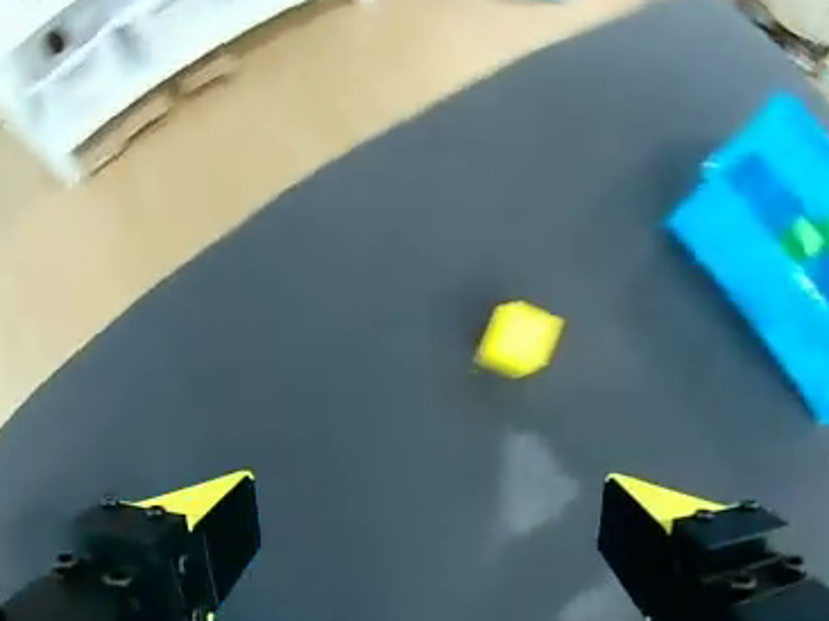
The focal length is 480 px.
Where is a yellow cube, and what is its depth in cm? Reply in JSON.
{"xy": [519, 343], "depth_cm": 26.6}
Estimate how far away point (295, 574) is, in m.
0.249
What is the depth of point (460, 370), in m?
0.291
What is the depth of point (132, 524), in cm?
7.2
